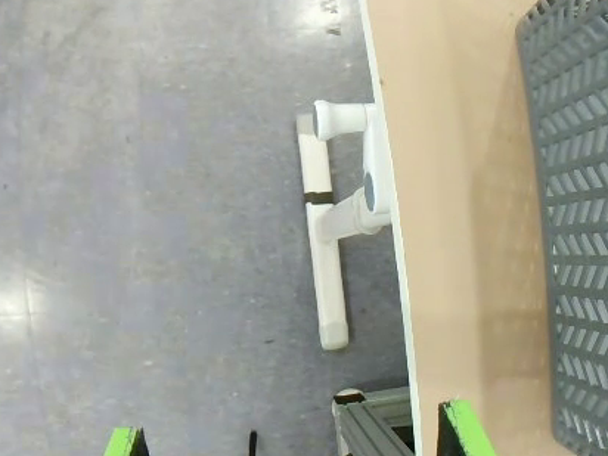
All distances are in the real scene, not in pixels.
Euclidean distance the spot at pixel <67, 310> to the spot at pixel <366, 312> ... 68 centimeters.
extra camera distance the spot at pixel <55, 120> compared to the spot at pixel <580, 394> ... 86 centimeters.
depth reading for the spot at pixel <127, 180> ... 113 centimeters.
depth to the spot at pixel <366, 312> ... 118 centimeters.
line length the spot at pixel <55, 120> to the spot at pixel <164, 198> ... 32 centimeters.
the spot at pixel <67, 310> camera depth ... 111 centimeters.
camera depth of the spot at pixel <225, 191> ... 115 centimeters.
